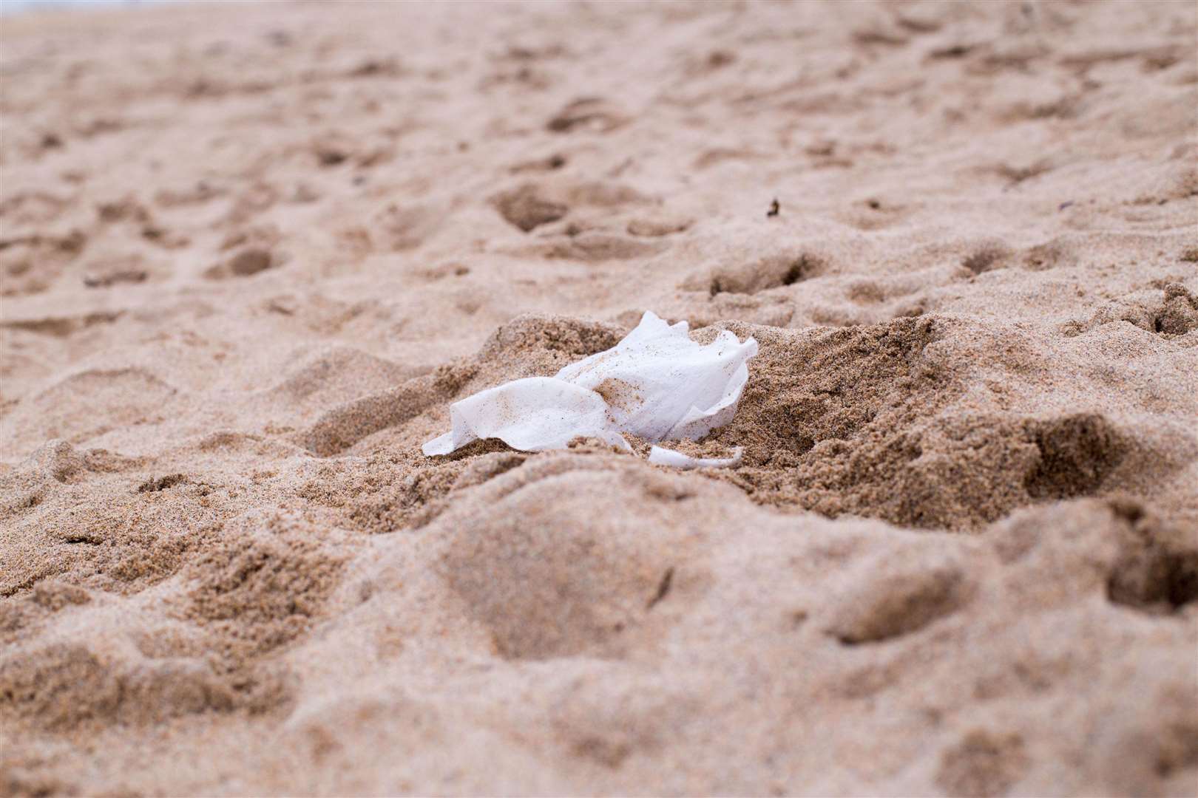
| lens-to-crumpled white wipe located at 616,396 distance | 0.526 m. |
